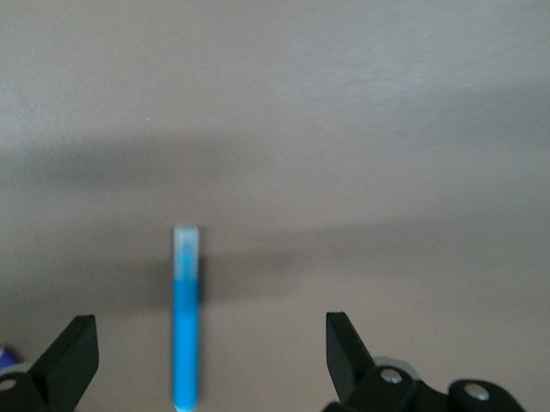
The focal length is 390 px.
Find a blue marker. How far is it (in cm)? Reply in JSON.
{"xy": [184, 321], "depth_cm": 25.1}
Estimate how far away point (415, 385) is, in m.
0.100
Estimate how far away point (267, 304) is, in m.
0.263
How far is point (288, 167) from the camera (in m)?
0.247
